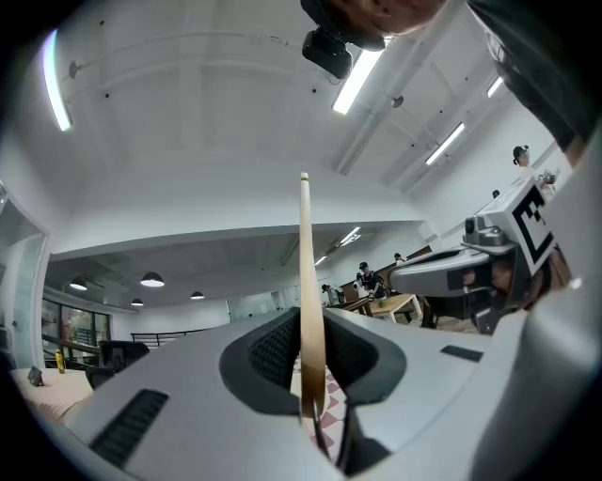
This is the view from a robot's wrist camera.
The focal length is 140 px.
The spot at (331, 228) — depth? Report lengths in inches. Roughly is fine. 90 in
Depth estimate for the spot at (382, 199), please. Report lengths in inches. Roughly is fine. 122 in
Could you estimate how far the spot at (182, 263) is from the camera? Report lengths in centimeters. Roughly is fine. 432 cm
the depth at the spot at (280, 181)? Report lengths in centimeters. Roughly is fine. 218 cm
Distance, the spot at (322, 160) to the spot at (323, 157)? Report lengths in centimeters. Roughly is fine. 7 cm
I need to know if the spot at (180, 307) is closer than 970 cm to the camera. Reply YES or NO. YES
